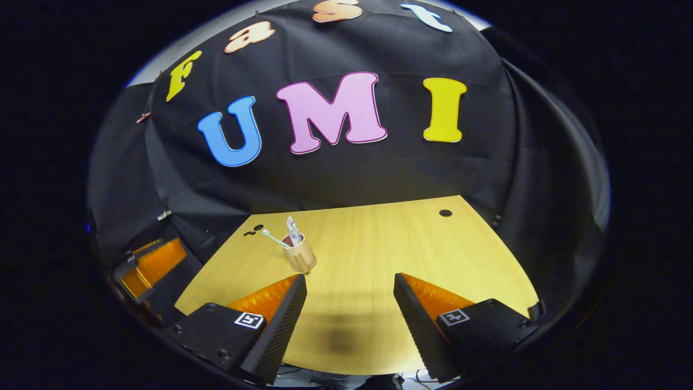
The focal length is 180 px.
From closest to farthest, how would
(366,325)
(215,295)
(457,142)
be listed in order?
(366,325), (215,295), (457,142)

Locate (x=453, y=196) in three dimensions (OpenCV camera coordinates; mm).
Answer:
(515, 5, 745)

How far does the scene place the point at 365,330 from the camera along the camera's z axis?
27.1 cm

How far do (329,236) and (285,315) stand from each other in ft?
1.878

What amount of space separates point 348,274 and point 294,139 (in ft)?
1.795

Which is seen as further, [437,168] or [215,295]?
[437,168]

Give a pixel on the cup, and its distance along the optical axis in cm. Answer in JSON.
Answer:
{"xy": [300, 254], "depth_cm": 46.3}

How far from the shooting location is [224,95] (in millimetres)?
469

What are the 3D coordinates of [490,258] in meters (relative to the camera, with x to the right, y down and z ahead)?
(0.428, 0.208, 0.362)

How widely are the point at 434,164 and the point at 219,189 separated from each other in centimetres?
102.1

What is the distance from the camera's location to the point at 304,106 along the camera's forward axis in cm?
53.4

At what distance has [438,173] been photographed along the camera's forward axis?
2.228 feet

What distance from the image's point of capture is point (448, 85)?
45.3 cm

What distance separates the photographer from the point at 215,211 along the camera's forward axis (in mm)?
797

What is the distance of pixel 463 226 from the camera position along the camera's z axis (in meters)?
0.535

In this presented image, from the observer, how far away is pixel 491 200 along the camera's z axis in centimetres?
71.7

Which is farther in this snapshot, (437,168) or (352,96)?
(437,168)

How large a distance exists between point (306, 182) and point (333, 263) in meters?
0.392
